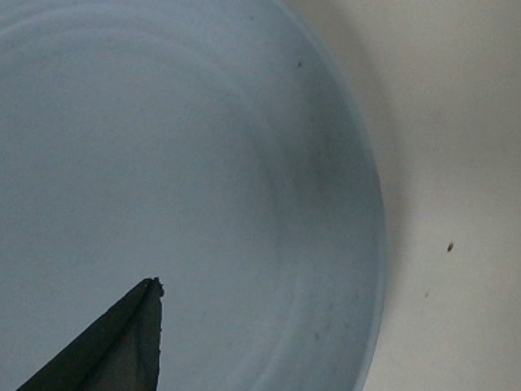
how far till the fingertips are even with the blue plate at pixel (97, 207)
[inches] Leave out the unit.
3.6
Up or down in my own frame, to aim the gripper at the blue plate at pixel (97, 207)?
down
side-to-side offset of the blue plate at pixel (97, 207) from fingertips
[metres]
0.090 to the left
